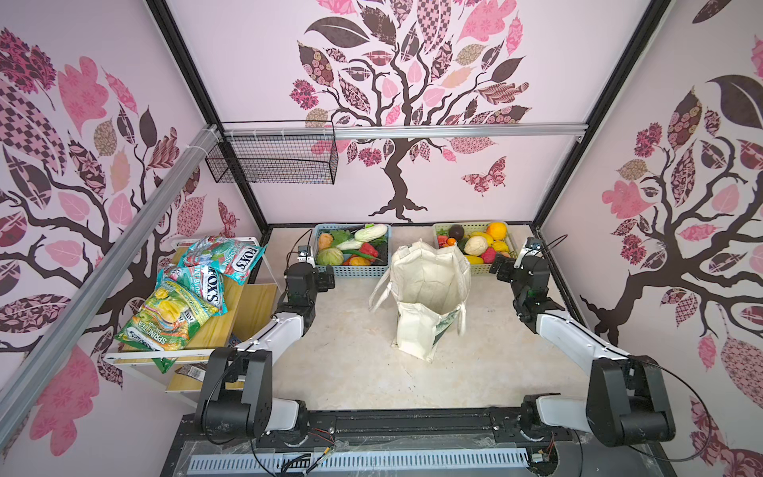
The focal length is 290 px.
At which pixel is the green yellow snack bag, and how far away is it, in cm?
(173, 311), 55.0 cm
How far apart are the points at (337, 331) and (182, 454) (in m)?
0.48
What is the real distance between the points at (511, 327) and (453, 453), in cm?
41.5
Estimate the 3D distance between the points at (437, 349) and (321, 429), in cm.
39.2
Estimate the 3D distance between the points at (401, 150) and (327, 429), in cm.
88.9
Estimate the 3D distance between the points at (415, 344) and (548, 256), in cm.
70.6
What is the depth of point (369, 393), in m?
0.82
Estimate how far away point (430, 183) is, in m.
1.14
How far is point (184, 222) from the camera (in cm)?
79.8
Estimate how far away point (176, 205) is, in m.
0.76
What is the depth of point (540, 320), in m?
0.62
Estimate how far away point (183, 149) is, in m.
0.79
